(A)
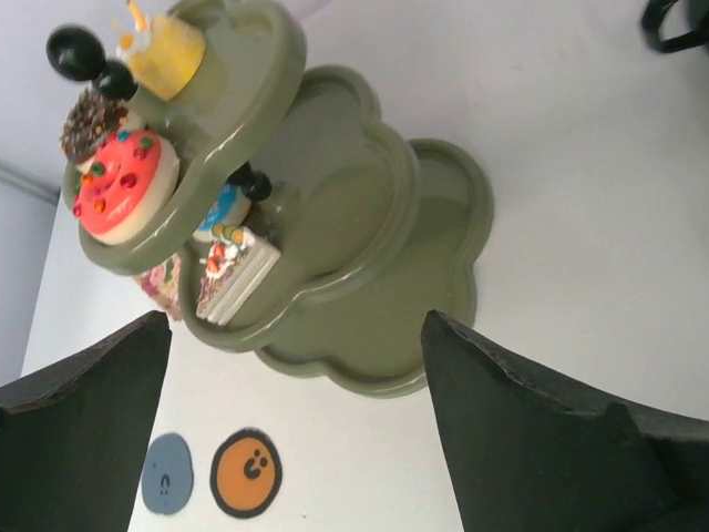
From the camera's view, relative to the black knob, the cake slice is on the right.
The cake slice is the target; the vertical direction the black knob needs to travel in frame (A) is down.
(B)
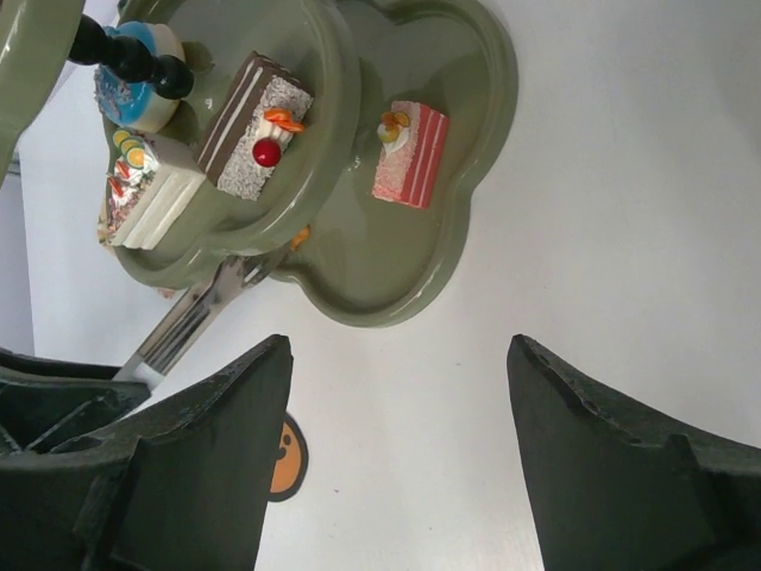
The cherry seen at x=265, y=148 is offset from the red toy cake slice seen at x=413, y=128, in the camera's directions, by 7.0 cm to the left, 3.8 cm down and 9.4 cm back.
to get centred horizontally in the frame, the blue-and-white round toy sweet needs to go right.
